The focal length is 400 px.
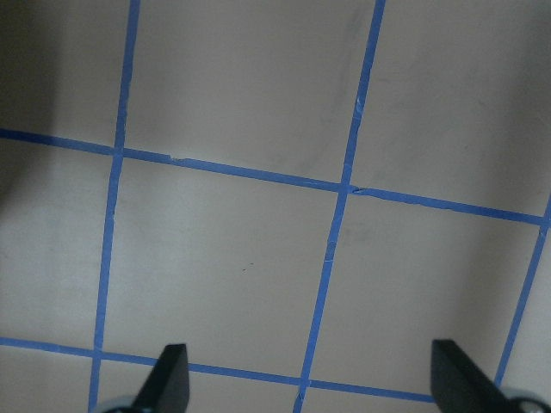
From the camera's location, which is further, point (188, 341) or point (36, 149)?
point (188, 341)

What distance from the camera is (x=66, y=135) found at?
42.2cm

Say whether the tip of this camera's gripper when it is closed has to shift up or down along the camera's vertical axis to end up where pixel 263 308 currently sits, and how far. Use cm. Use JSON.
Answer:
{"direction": "down", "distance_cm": 6.1}

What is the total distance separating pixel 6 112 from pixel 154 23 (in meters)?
0.180

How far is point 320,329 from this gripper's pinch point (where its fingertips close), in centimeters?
32.8

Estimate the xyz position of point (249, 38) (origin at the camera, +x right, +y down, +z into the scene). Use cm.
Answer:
(-2.9, -17.3, 41.2)

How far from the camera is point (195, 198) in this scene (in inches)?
17.31

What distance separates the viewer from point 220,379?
0.480 metres

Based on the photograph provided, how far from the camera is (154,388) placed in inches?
4.52

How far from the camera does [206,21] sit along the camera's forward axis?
1.336 ft

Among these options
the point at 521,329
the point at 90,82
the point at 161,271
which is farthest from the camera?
the point at 521,329

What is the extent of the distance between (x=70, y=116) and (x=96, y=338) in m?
0.252

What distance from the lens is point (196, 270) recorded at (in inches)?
17.90

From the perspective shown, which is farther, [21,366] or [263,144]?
[21,366]

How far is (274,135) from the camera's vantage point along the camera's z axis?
431 mm

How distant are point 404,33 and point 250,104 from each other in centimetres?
17.7

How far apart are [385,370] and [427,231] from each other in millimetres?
179

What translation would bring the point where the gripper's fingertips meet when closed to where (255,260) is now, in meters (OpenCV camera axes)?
(-0.037, 0.004, 0.295)

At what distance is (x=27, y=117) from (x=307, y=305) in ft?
1.200

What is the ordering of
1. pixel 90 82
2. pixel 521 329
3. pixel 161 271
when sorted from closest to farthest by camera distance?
pixel 90 82 < pixel 161 271 < pixel 521 329

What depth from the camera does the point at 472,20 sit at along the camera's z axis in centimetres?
41.7

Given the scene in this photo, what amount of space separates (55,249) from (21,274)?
0.167 ft

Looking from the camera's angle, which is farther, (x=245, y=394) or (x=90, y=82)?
(x=245, y=394)

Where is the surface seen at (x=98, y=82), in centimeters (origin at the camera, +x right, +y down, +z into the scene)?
(-18.5, -12.9, 41.3)

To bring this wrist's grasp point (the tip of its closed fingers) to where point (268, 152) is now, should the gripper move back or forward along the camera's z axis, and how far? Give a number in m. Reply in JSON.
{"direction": "forward", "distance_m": 0.274}

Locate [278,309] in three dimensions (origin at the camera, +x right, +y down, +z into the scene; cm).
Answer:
(0.1, 12.0, 46.7)

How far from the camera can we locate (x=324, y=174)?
44.1cm
